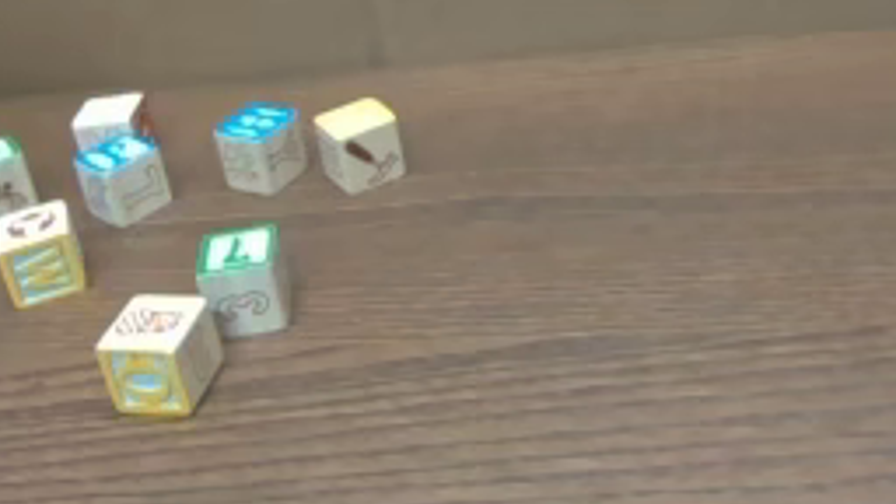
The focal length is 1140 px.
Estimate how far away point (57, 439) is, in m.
0.400
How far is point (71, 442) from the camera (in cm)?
39.7
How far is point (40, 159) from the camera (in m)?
0.616
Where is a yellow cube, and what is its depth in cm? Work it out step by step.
Position in the image: (36, 243)
Endpoints: (26, 212), (52, 295)
Apparent size = sqrt((52 - 26)**2 + (295 - 212)**2) = 87 px
Physical size ~ 3.7 cm
Distance = focal length * physical size / apparent size = 1140 * 3.7 / 87 = 48.5 cm
